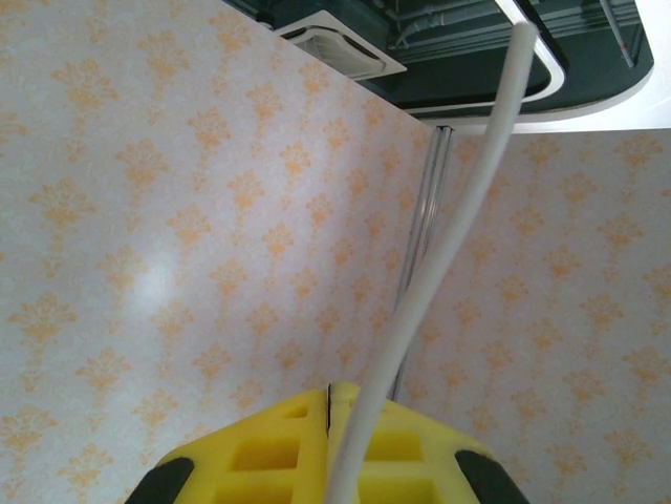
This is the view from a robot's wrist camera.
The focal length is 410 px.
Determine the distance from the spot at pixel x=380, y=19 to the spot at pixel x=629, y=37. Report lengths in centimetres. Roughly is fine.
162 centimetres
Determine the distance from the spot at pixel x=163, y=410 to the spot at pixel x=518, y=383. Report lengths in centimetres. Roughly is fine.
58 centimetres
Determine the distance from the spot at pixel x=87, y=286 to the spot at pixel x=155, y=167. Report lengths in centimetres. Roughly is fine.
16 centimetres
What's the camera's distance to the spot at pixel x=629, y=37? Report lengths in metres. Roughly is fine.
2.54 metres
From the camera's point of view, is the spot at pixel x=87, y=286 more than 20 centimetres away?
Yes
